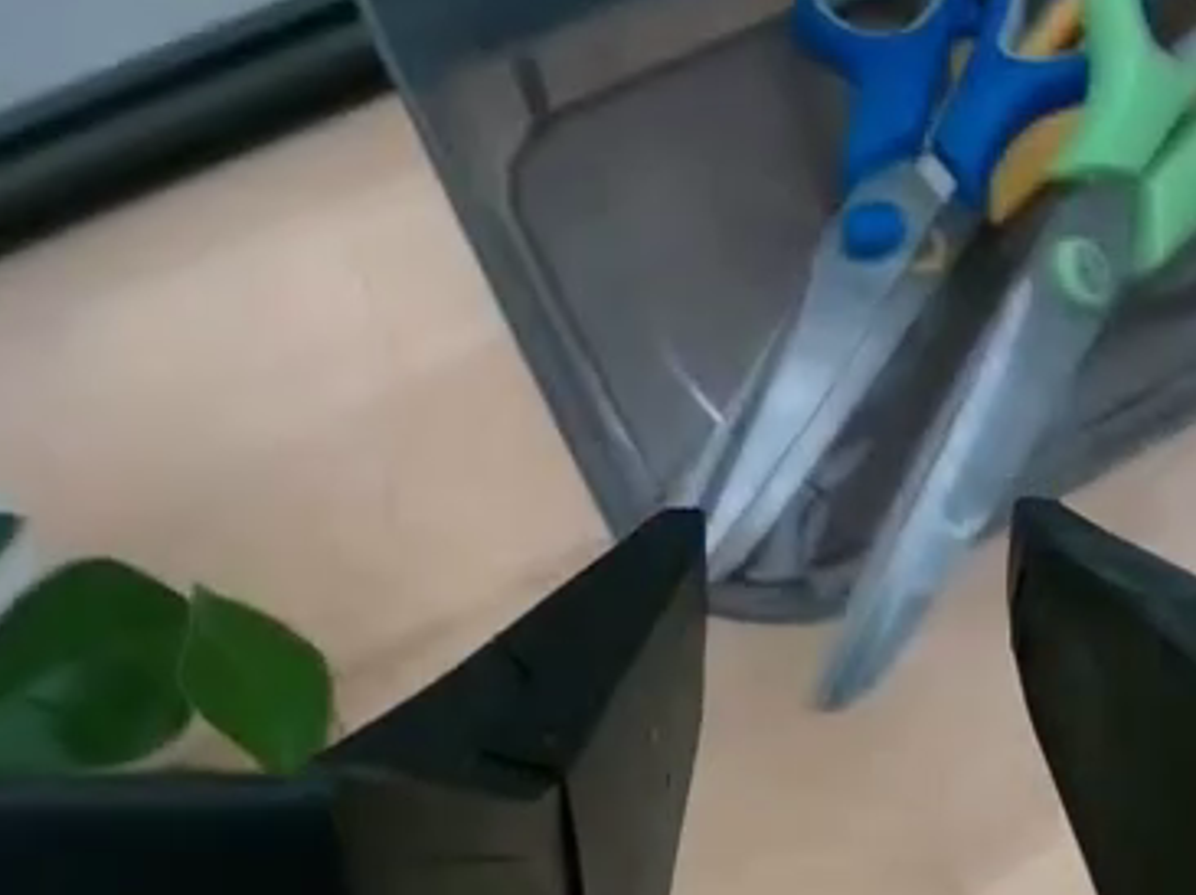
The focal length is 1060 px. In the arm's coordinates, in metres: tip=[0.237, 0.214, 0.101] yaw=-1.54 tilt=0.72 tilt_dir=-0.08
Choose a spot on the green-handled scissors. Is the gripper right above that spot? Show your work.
Green-handled scissors: pixel (1142, 213)
Where the gripper would land: (764, 637)
Gap right in the picture ~ 0.053 m
Gap up in the picture ~ 0.057 m
Picture right, in the arm's axes = (cos(yaw), sin(yaw)) = (cos(-1.54), sin(-1.54)) = (0.031, -1.000)
Picture up, in the arm's axes = (-sin(yaw), cos(yaw)) = (1.000, 0.031)
Move = gap right * picture right + gap up * picture up = 0.053 * (0.031, -1.000) + 0.057 * (1.000, 0.031) = (0.059, -0.051) m
Goal = tip + move = (0.237, 0.214) + (0.059, -0.051) = (0.296, 0.163) m
Length of the move = sqrt(0.059**2 + (-0.051)**2) = 0.078 m
Lined up (within 0.02 m)? 0.078 >= 0.02, so no
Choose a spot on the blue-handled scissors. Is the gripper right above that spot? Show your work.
Blue-handled scissors: pixel (893, 145)
Where the gripper would land: (764, 637)
Gap right in the picture ~ 0.017 m
Gap up in the picture ~ 0.076 m
Picture right, in the arm's axes = (cos(yaw), sin(yaw)) = (cos(-1.54), sin(-1.54)) = (0.031, -1.000)
Picture up, in the arm's axes = (-sin(yaw), cos(yaw)) = (1.000, 0.031)
Move = gap right * picture right + gap up * picture up = 0.017 * (0.031, -1.000) + 0.076 * (1.000, 0.031) = (0.077, -0.015) m
Goal = tip + move = (0.237, 0.214) + (0.077, -0.015) = (0.314, 0.199) m
Length of the move = sqrt(0.077**2 + (-0.015)**2) = 0.078 m
Lined up (within 0.02 m)? 0.078 >= 0.02, so no
